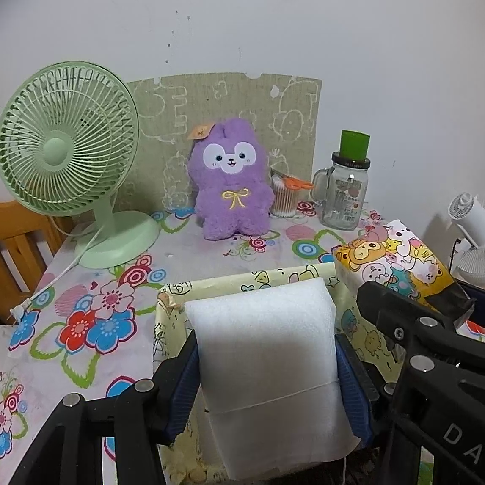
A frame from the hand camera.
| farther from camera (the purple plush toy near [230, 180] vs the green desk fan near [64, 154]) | purple plush toy |
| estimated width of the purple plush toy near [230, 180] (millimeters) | 131 |
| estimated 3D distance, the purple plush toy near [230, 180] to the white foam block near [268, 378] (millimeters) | 364 |
